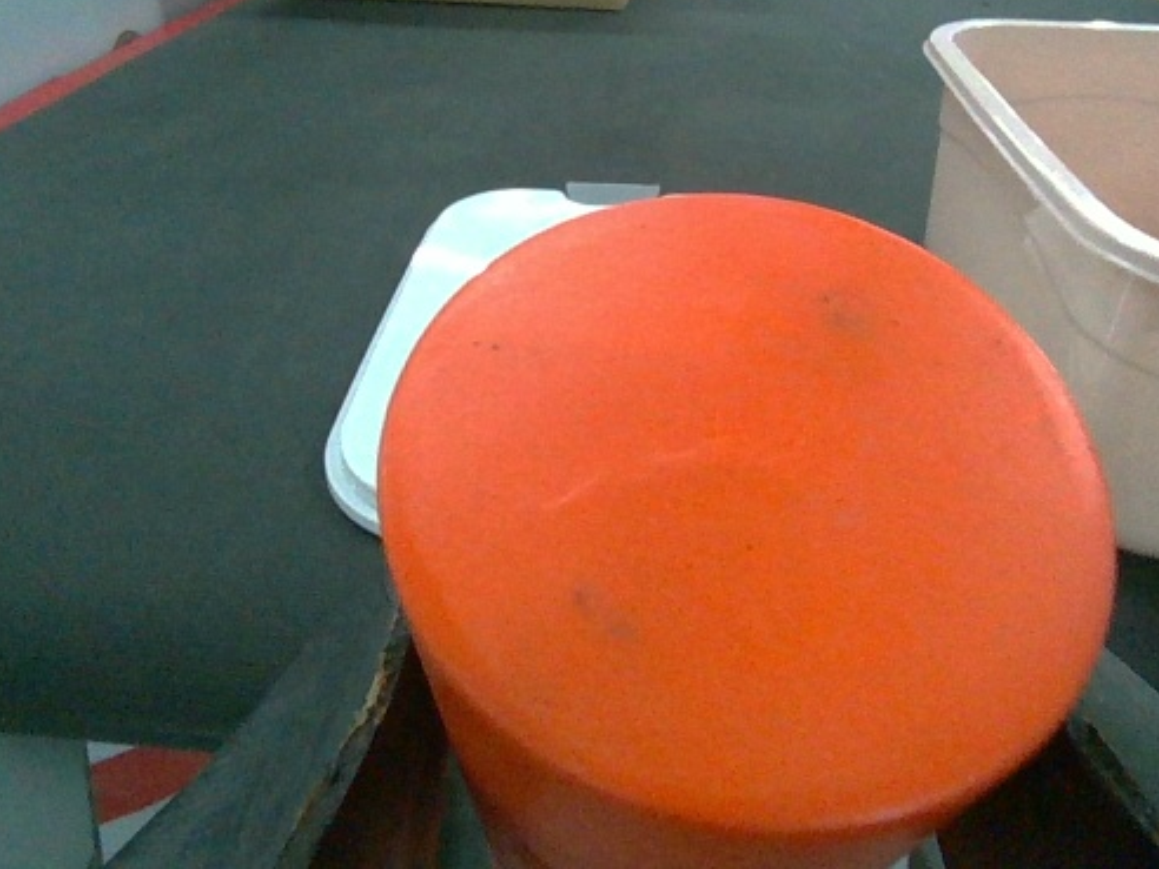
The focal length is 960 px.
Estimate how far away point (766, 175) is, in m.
0.763
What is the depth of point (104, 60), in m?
1.004
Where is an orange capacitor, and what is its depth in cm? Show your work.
Position in the image: (745, 528)
Edges: (380, 529), (1113, 529)
Apparent span = 1113 - 380 = 733 px
Physical span ~ 4.9 cm
Depth = focal length * physical span / apparent span = 960 * 4.9 / 733 = 6.4 cm
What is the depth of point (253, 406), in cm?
48.0
